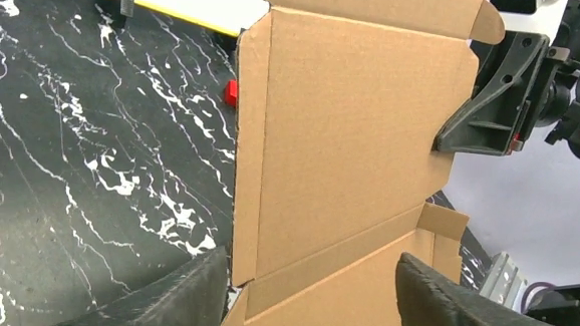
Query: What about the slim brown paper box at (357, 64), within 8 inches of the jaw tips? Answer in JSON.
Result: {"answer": true}
